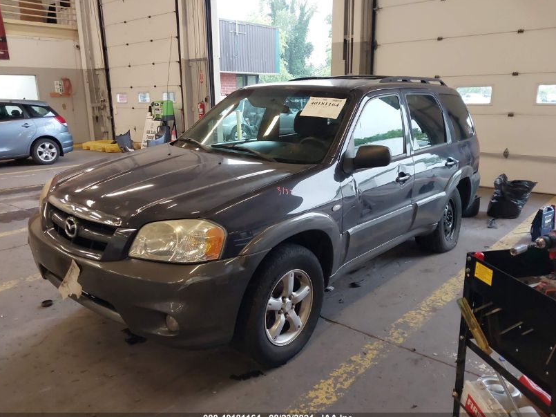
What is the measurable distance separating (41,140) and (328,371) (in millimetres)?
9574

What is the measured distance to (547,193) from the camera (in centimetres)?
723

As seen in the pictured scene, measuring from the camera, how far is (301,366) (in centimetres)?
260

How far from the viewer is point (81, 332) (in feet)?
9.74

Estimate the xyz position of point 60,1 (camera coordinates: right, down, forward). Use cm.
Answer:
(-704, -669, 1405)

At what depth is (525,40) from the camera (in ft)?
22.8

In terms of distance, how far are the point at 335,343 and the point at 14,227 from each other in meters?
4.42

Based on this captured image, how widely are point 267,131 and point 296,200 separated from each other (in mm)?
933

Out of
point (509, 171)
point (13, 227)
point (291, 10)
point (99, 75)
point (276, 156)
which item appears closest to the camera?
point (276, 156)

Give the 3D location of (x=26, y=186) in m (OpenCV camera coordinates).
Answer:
(-4.49, -0.40, 7.77)

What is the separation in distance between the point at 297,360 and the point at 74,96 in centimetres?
1428

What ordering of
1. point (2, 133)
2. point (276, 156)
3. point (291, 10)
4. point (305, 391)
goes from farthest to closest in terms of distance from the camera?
point (291, 10)
point (2, 133)
point (276, 156)
point (305, 391)

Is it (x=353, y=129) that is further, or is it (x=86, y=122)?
(x=86, y=122)

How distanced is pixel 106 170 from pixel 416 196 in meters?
2.36

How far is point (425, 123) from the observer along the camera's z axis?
12.3 feet

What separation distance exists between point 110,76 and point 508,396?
573 inches

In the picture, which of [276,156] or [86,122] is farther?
[86,122]

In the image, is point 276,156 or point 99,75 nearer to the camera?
point 276,156

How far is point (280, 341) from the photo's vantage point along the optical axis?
2.53 meters

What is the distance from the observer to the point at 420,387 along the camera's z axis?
2.41m

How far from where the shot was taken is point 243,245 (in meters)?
2.17

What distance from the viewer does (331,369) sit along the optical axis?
8.45 ft

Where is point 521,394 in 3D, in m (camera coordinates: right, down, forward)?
(0.99, 0.75, 1.75)
